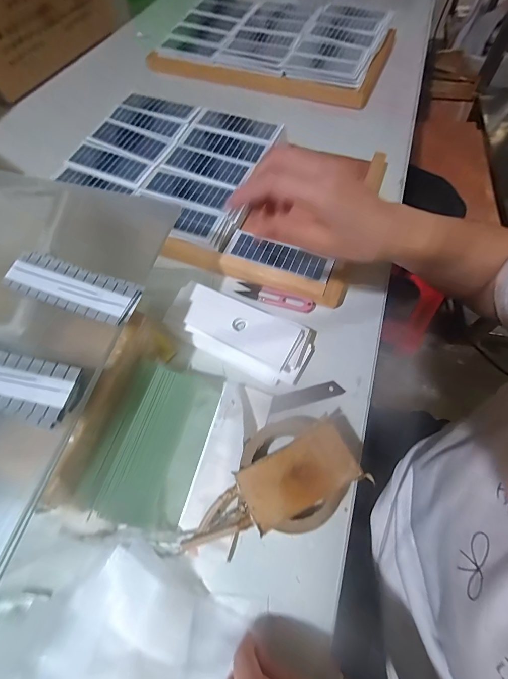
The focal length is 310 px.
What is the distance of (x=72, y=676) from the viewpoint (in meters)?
0.222

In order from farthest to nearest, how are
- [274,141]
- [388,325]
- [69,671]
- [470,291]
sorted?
[388,325] > [274,141] > [470,291] > [69,671]

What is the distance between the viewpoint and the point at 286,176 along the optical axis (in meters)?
0.238

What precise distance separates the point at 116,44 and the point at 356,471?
1.107m

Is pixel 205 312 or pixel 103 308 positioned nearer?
pixel 103 308

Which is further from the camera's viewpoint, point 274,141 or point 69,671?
point 274,141

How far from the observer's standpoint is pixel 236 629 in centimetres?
25.3

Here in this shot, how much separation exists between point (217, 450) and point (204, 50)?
0.821 meters

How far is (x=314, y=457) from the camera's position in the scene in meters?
0.273

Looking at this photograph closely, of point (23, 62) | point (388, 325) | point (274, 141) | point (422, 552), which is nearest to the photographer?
point (422, 552)

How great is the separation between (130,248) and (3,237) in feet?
0.442

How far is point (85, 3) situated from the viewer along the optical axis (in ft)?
2.294

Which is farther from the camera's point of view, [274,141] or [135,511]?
[274,141]

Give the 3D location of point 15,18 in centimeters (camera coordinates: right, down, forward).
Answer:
(-44.2, -59.4, 58.0)

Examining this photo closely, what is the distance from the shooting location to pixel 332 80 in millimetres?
598

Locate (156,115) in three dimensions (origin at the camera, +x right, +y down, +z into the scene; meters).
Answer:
(-0.164, -0.373, 0.524)

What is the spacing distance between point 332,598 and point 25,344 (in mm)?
340

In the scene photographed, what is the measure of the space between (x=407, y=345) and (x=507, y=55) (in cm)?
106.7

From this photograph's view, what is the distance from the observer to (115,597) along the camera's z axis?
0.248m

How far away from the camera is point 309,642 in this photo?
0.251 meters

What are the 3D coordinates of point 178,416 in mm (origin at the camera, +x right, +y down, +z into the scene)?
(-83, 84, 347)

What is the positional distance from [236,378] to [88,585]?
217mm

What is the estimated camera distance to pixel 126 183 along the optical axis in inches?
18.35
